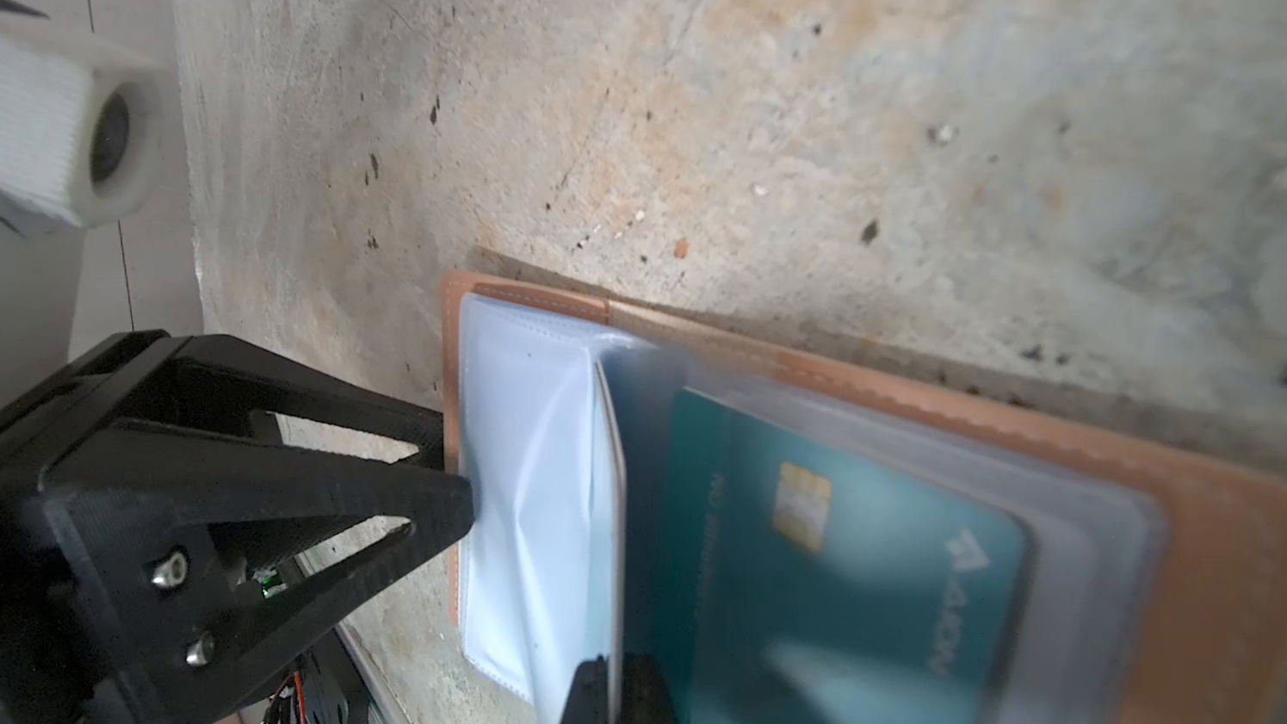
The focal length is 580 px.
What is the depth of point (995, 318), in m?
0.07
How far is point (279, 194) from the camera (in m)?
0.29
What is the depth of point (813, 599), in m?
0.09
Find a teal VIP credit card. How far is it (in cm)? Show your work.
Position in the image: (839, 578)
Edge pixels: (653, 600), (992, 692)
Span in the image = sqrt((992 - 653)^2 + (692 - 600)^2) = 351 px
Actual span ≈ 5.3 cm
Distance = focal length * actual span / span in the image = 580 * 5.3 / 351 = 8.8 cm
